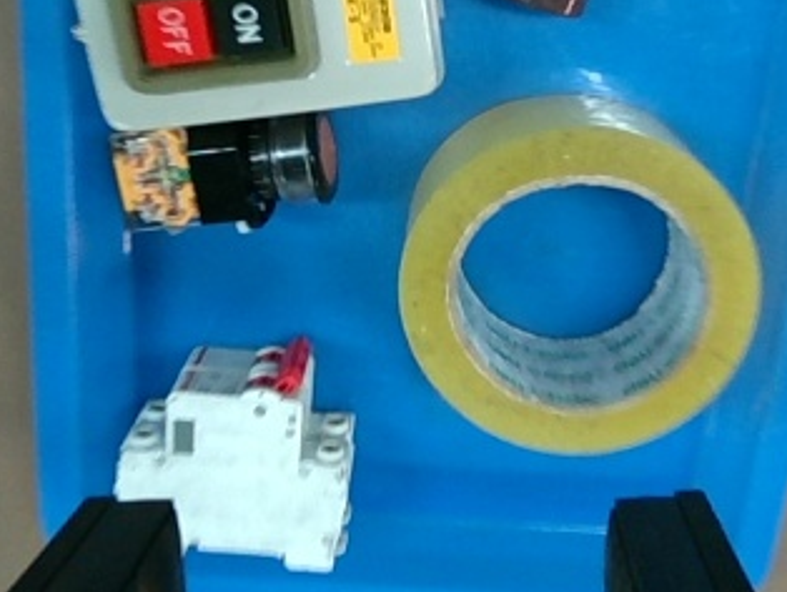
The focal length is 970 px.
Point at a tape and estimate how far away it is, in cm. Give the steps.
Position in the image: (607, 390)
Edges: (440, 148), (699, 407)
Size in the image = √((699 - 440)² + (407 - 148)²) = 366 px
Real size ≈ 11.8 cm
Depth = focal length · real size / size in the image = 970 · 11.8 / 366 = 31.3 cm
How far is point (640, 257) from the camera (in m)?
0.350
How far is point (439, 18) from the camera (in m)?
0.307
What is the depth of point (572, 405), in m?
0.315
